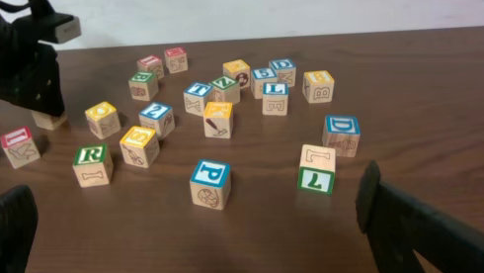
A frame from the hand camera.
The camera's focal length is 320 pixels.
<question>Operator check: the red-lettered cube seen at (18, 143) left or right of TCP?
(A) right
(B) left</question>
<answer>B</answer>
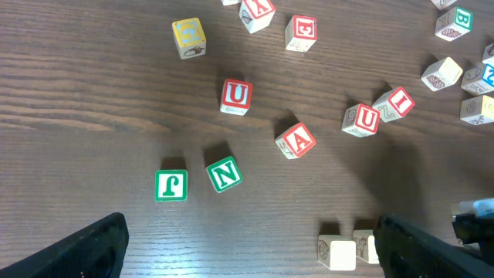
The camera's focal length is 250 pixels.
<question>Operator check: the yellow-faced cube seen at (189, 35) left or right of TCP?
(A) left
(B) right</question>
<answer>A</answer>
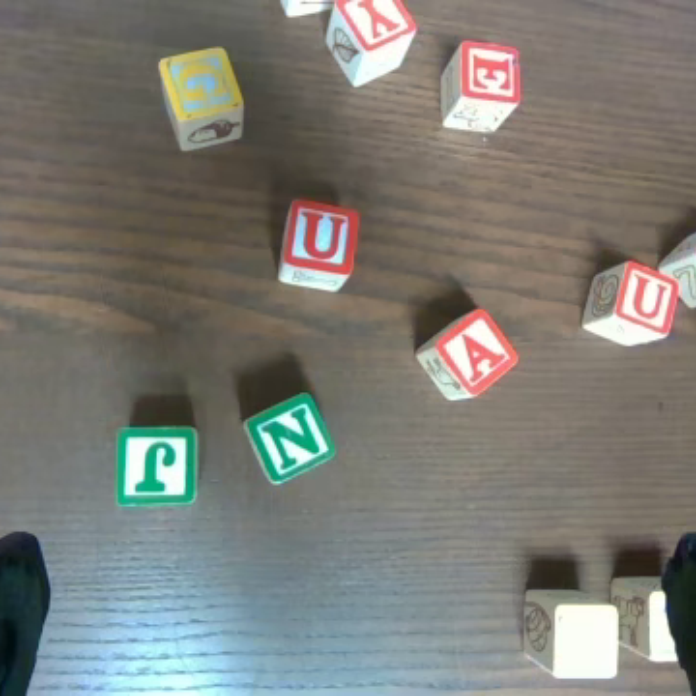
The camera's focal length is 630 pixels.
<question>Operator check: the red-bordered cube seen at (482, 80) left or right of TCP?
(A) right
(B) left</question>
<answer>A</answer>
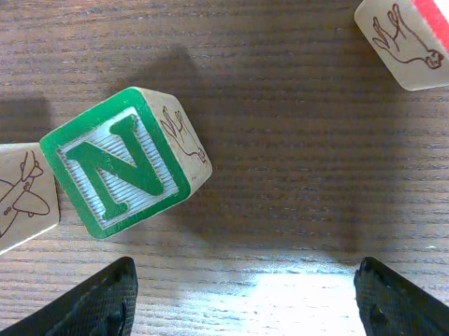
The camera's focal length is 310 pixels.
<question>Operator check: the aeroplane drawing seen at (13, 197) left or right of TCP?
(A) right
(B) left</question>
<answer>B</answer>
